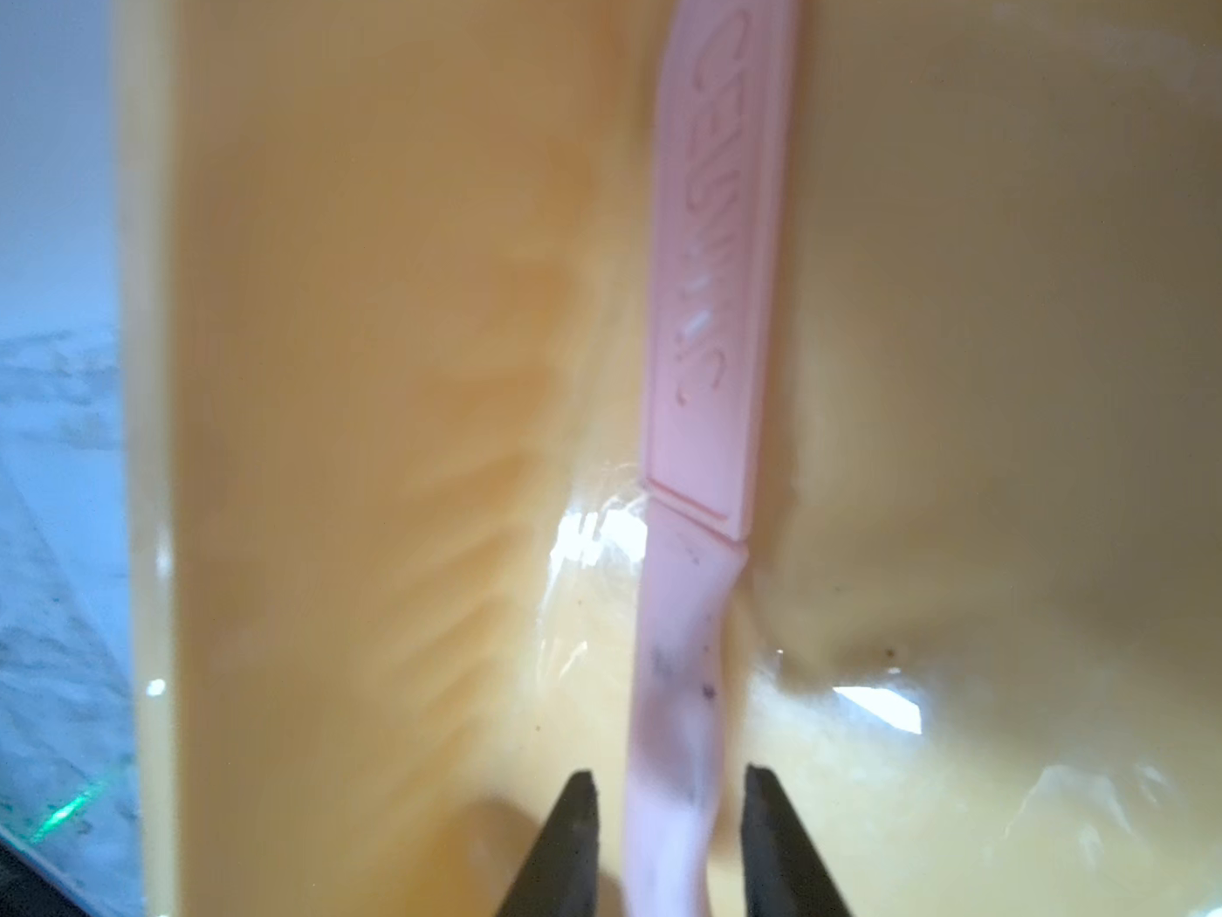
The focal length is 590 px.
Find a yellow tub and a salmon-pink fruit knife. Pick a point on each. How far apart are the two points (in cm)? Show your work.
Yellow tub: pixel (1142, 498), depth ≈ 8.2 cm
Salmon-pink fruit knife: pixel (694, 530), depth ≈ 9.9 cm
Offset across the image ≈ 6.3 cm
Depth offset = 9.9 - 8.2 = 1.7 cm
Total distance = sqrt(offset across the image^2 + depth offset^2) = sqrt(6.3^2 + 1.7^2) = 6.5 cm
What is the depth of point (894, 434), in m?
0.090
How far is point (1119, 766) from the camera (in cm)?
9.4
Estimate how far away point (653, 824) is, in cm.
10.8
